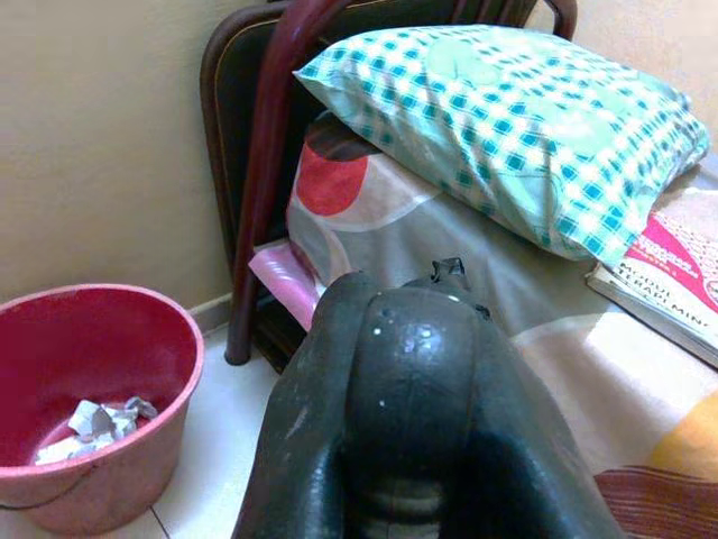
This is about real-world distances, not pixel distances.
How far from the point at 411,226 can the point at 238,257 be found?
0.34 metres

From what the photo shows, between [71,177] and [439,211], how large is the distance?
1.507 feet

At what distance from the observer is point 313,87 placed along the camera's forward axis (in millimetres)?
524

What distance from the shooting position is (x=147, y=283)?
76.0 cm

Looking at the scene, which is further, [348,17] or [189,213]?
[189,213]

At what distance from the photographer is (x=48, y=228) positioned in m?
0.59

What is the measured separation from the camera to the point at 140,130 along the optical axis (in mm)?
591

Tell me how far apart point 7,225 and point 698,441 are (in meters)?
0.76

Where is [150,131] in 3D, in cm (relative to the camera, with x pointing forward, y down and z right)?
(60.1, -17.5, -27.8)

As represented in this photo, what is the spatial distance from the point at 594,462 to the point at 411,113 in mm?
385

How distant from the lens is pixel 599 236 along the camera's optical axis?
37.8 centimetres

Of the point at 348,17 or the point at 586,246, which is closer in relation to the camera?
the point at 586,246

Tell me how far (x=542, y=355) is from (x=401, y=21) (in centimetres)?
47.1

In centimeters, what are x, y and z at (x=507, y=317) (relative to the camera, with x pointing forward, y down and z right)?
(45.6, 5.3, 14.6)

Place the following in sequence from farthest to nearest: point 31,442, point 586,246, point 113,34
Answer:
point 31,442 > point 113,34 > point 586,246

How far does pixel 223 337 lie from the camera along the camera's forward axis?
0.94 metres

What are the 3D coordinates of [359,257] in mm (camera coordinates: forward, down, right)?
(570, -8, -2)

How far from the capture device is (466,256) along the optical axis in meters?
0.47

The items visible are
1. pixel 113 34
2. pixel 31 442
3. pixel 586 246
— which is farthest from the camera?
pixel 31 442

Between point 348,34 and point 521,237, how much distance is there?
33.0cm

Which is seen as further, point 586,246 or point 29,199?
point 29,199

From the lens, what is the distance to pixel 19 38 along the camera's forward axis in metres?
0.46

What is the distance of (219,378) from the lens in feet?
2.84
